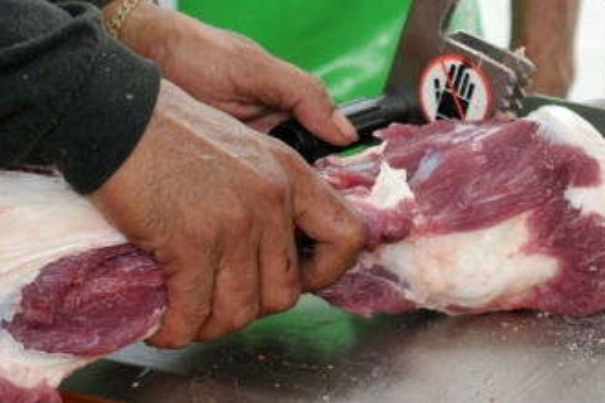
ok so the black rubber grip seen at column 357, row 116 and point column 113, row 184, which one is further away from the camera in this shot black rubber grip seen at column 357, row 116
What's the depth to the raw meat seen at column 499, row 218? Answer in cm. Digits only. 150
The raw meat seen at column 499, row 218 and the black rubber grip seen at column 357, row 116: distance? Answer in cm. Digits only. 16
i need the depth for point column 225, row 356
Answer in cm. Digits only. 145
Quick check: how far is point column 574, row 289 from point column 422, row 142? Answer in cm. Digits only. 13
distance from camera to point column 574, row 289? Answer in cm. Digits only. 149
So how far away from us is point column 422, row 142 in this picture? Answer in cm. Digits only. 156
